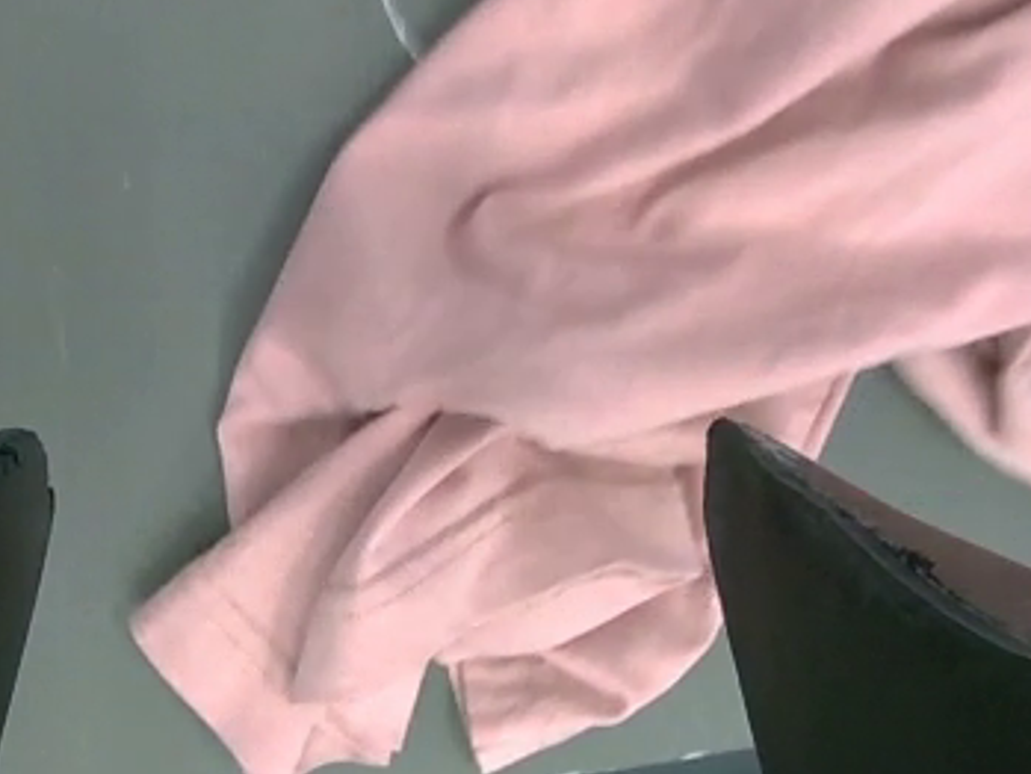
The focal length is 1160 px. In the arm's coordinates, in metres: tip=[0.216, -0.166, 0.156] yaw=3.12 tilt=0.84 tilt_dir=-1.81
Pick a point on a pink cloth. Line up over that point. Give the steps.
Pink cloth: at (766, 140)
Where the gripper would land: (251, 350)
Offset right in the image ≈ 0.124 m
Offset up in the image ≈ 0.050 m
Image right, in the arm's axes = (cos(yaw), sin(yaw)) = (cos(3.12), sin(3.12)) = (-1.000, 0.022)
Image up, in the arm's axes = (-sin(yaw), cos(yaw)) = (-0.022, -1.000)
Move = offset right · image right + offset up · image up = 0.124 · (-1.000, 0.022) + 0.050 · (-0.022, -1.000) = (-0.125, -0.047) m
New position = tip + move = (0.216, -0.166) + (-0.125, -0.047) = (0.091, -0.213) m
Distance to move = √((-0.125)² + (-0.047)²) = 0.134 m
Lined up already (within 0.02 m)? 0.134 ≥ 0.02, so no
